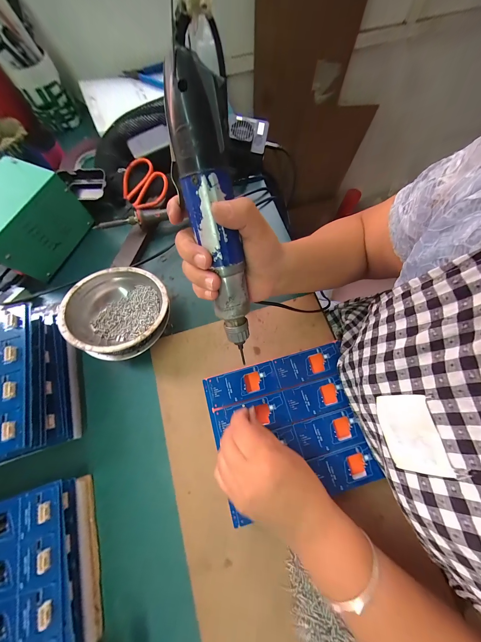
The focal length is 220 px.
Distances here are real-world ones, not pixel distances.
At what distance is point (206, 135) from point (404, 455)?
0.950ft

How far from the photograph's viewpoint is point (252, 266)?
208mm

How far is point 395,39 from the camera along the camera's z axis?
443 mm

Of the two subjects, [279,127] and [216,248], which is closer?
[216,248]

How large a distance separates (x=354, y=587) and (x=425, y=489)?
0.09m

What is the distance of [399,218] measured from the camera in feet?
0.74

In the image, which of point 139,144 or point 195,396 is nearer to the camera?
point 195,396

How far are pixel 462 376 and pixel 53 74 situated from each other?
0.73m

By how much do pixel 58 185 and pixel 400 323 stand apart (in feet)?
1.54

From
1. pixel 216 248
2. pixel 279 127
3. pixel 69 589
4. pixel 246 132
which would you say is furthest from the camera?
pixel 279 127

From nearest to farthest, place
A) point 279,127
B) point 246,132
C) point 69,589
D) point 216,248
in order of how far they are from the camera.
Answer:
1. point 216,248
2. point 69,589
3. point 246,132
4. point 279,127

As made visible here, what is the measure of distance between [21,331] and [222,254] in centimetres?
26.7

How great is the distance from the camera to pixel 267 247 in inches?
7.80

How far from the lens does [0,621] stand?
0.21m

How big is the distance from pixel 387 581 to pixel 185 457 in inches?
8.75

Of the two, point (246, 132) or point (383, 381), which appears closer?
point (383, 381)

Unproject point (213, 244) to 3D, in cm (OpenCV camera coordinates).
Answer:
(-2.2, -6.2, 18.0)

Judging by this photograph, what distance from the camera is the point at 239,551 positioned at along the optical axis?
24.8 centimetres

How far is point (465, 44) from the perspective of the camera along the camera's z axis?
0.48m

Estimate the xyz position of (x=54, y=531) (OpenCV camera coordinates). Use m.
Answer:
(-0.194, 0.220, 0.230)

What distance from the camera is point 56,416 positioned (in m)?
0.27

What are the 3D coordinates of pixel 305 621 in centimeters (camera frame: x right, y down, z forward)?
(6.7, 30.8, 22.6)

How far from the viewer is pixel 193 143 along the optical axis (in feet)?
0.51
